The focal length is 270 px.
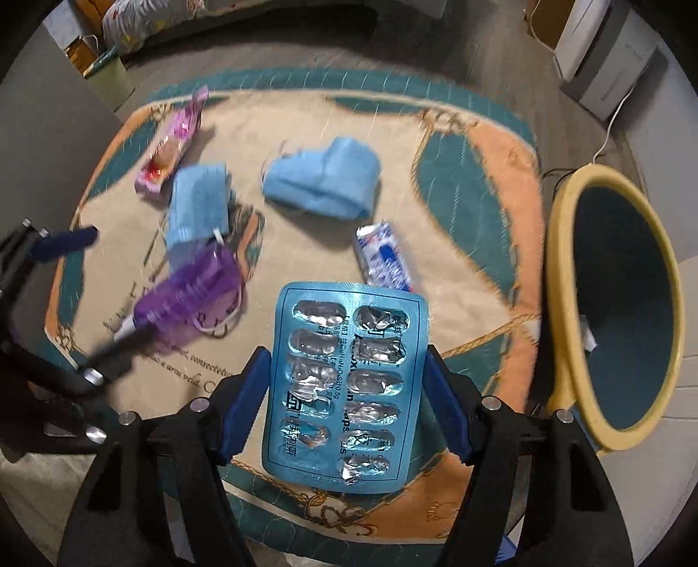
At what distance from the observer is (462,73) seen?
52.7cm

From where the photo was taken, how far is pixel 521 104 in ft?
1.629

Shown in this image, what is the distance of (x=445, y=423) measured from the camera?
78mm

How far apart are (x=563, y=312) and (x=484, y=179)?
0.363ft

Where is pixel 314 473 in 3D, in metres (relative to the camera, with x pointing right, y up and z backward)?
(-0.014, -0.083, -0.097)

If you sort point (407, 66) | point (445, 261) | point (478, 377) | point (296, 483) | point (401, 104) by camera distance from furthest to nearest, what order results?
1. point (407, 66)
2. point (401, 104)
3. point (445, 261)
4. point (478, 377)
5. point (296, 483)

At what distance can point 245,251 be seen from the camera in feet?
0.590

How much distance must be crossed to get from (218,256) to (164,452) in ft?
0.392

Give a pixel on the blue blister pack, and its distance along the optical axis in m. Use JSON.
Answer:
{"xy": [345, 393], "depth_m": 0.106}

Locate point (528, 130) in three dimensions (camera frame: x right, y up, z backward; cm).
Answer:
(18.2, 15.5, -18.7)

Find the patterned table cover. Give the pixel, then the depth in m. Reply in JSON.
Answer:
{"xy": [479, 218], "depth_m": 0.163}

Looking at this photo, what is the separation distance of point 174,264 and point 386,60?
75.9 centimetres

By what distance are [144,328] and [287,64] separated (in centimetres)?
78.0

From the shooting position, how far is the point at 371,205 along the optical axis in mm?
163

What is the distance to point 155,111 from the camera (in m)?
0.223

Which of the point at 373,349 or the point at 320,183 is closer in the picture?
the point at 373,349

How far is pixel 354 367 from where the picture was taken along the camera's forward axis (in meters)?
0.108

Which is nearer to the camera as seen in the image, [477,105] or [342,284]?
[342,284]

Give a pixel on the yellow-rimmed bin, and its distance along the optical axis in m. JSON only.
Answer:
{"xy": [562, 305], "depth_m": 0.125}

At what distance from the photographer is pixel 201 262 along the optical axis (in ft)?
0.482
